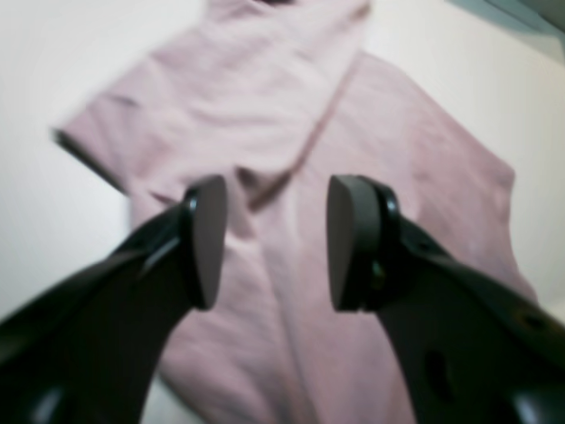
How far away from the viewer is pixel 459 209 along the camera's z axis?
31.3 centimetres

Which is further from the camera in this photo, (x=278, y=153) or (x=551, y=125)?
(x=551, y=125)

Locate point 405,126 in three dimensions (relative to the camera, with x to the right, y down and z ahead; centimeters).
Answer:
(12.7, -8.9, 33.3)

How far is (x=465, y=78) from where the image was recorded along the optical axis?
0.39 m

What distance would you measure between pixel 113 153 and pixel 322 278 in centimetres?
17.6

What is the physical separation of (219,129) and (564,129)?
0.45m

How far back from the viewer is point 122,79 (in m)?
0.26

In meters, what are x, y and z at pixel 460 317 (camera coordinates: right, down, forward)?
(0.035, 0.021, 0.062)

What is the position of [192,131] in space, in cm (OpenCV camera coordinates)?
(-7.2, -6.5, 25.8)

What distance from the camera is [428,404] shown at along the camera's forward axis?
7.1cm

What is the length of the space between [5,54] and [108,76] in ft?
0.24

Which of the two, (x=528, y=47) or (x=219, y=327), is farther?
(x=528, y=47)

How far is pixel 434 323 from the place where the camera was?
70 millimetres

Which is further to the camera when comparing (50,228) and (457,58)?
(457,58)

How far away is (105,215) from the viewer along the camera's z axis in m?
0.21

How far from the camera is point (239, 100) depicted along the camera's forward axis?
28.3cm

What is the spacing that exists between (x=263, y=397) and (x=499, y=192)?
1.021ft

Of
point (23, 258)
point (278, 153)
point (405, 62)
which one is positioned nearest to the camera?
point (23, 258)

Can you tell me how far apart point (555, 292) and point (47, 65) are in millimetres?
490

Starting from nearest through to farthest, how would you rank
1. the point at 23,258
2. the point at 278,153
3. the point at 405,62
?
1. the point at 23,258
2. the point at 278,153
3. the point at 405,62

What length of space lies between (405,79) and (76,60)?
32.2 cm

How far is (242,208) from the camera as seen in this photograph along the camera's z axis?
241 millimetres

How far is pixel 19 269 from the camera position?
0.599ft
